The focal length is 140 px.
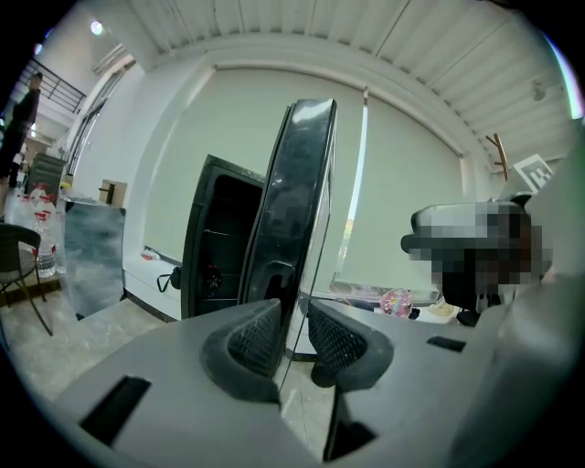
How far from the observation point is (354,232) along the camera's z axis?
3.371ft

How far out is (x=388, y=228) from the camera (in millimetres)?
1041

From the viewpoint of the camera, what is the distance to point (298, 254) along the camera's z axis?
0.340 ft

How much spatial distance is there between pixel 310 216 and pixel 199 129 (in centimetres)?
149.2

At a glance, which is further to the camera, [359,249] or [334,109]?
[359,249]

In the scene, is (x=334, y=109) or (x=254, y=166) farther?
(x=254, y=166)

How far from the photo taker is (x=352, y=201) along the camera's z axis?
1.02 meters

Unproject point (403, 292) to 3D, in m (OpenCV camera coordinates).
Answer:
(0.906, 0.516, 0.909)

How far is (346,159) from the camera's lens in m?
1.02

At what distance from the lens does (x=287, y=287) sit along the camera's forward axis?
10.4 cm

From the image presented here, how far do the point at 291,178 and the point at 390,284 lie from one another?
1.39 metres

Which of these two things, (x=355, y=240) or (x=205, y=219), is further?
(x=355, y=240)

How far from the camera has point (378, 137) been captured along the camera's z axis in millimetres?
1029

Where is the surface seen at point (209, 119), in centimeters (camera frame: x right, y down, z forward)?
(-76.4, -101.5, 93.2)

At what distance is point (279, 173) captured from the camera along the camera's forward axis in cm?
10.5

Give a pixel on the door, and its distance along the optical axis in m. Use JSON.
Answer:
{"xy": [297, 202], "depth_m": 0.104}

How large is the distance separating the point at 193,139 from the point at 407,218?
204.9 centimetres

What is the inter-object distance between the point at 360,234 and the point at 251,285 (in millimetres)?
1081
